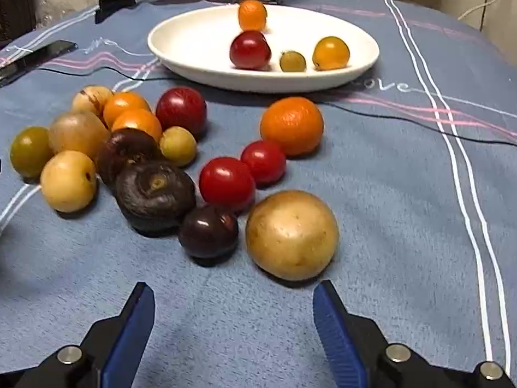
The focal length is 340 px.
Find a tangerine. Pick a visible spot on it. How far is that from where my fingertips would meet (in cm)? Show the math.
Where the fingertips would meet: at (238, 295), depth ≈ 12.9 cm
Tangerine: at (293, 121), depth ≈ 21.3 cm
Ahead = object depth - fingertip depth = 21.3 - 12.9 = 8.4 cm
Right of the fingertips ≈ 3.6 cm
Down from the fingertips ≈ -9.0 cm
Distance = √(ahead² + right² + down²) = √(8.4² + 3.6² + (-9.0)²) = 12.8 cm
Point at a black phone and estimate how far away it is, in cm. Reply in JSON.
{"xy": [1, 77], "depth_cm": 37.8}
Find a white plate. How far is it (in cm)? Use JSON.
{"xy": [192, 42], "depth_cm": 38.4}
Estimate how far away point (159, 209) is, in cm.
17.5
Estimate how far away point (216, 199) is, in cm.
18.4
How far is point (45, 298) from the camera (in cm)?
15.4
